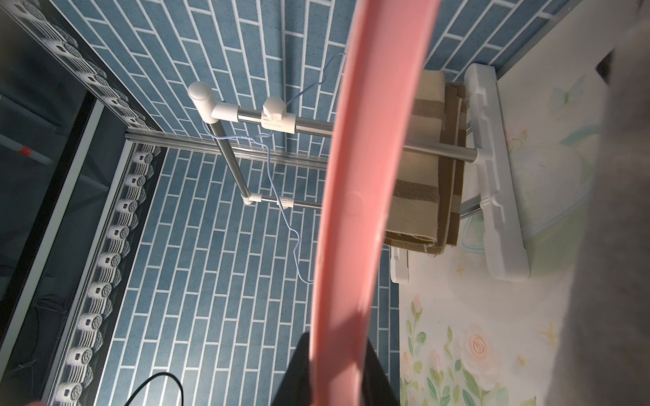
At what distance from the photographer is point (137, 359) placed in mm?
610

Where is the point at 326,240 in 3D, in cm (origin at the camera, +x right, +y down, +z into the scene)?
(0.0, 0.7, 5.6)

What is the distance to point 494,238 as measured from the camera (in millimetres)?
357

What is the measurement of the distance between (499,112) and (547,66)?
0.263 feet

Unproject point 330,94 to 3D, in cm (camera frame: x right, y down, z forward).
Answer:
(0.7, -26.4, 55.7)

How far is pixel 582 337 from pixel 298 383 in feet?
1.271

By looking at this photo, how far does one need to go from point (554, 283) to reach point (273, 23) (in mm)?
584

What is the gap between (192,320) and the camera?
0.657m

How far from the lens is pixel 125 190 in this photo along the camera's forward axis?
2.327ft

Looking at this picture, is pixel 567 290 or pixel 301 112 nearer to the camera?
pixel 567 290

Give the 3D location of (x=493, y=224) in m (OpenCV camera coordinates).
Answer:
(0.262, 0.020, 0.361)

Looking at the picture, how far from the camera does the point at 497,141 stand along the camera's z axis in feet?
1.302

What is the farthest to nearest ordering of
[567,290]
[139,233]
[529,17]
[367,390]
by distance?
1. [139,233]
2. [529,17]
3. [567,290]
4. [367,390]

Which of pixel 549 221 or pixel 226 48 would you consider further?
pixel 226 48

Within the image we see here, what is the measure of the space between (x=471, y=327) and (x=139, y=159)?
100.9 cm

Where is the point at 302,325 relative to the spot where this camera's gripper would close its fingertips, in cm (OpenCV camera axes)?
(-8.1, 28.8, 62.6)

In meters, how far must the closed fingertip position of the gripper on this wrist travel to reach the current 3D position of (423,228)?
0.313

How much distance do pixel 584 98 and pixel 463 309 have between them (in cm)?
36.8

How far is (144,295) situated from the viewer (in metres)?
0.646

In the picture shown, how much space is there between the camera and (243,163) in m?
0.804

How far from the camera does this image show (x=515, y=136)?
1.279 feet

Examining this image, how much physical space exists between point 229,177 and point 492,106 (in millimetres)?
737

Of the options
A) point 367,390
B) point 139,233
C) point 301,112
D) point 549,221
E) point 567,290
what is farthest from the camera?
point 139,233

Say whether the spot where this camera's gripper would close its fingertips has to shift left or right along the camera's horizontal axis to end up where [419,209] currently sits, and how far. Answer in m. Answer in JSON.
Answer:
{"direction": "right", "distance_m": 0.149}

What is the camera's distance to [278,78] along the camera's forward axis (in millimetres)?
524

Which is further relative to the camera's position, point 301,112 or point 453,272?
point 301,112

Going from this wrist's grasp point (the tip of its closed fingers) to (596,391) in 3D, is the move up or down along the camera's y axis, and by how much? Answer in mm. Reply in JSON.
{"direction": "down", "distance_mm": 140}
